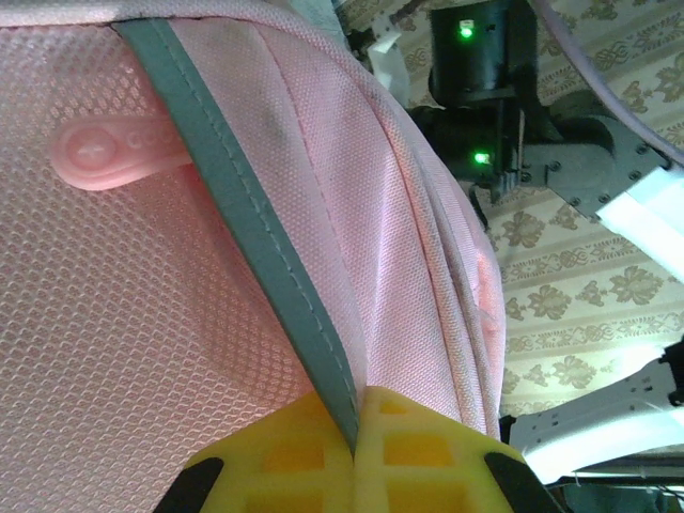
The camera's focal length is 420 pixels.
est. distance the surface at 28,381 to the surface at 631,361 = 84.8cm
the surface at 511,339 range from camera = 79.9cm
the surface at 395,350 or the surface at 515,465 nearer camera = The surface at 515,465
greater camera distance (the surface at 424,50, the surface at 102,196) = The surface at 424,50
front-most of the surface at 28,381, the surface at 631,361 = The surface at 28,381
the surface at 395,350 ↔ the surface at 515,465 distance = 6.5cm
the surface at 511,339 distance from the surface at 102,196 = 81.7cm
